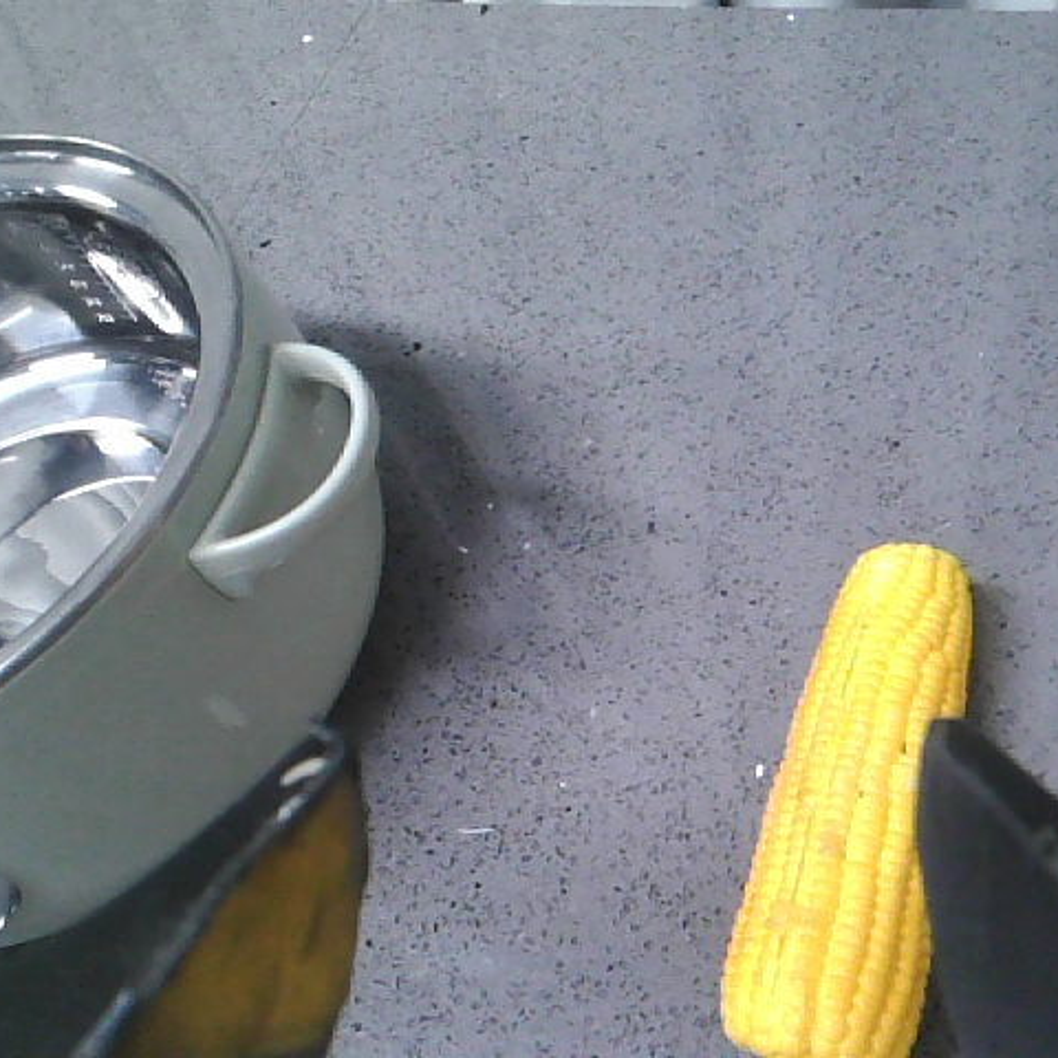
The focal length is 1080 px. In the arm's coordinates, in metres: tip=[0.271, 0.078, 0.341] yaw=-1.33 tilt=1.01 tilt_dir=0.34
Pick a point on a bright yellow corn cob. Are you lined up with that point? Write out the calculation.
Bright yellow corn cob: pixel (829, 948)
Spot straight below the gripper: below the picture
Offset right in the picture ~ 0.017 m
Offset up in the picture ~ 0.029 m
Picture right, in the arm's axes = (cos(yaw), sin(yaw)) = (cos(-1.33), sin(-1.33)) = (0.238, -0.971)
Picture up, in the arm's axes = (-sin(yaw), cos(yaw)) = (0.971, 0.238)
Move = offset right * picture right + offset up * picture up = 0.017 * (0.238, -0.971) + 0.029 * (0.971, 0.238) = (0.032, -0.010) m
Goal = tip + move = (0.271, 0.078) + (0.032, -0.010) = (0.303, 0.068) m
Distance to move = sqrt(0.032**2 + (-0.010)**2) = 0.034 m
Lined up (within 0.02 m)? 0.034 >= 0.02, so no
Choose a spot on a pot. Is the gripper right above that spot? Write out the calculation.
Pot: pixel (153, 501)
Spot straight below the gripper: below the picture
Offset right in the picture ~ -0.134 m
Offset up in the picture ~ 0.122 m
Picture right, in the arm's axes = (cos(yaw), sin(yaw)) = (cos(-1.33), sin(-1.33)) = (0.238, -0.971)
Picture up, in the arm's axes = (-sin(yaw), cos(yaw)) = (0.971, 0.238)
Move = offset right * picture right + offset up * picture up = -0.134 * (0.238, -0.971) + 0.122 * (0.971, 0.238) = (0.087, 0.159) m
Goal = tip + move = (0.271, 0.078) + (0.087, 0.159) = (0.358, 0.237) m
Distance to move = sqrt(0.087**2 + 0.159**2) = 0.181 m
Lined up (within 0.02 m)? 0.181 >= 0.02, so no
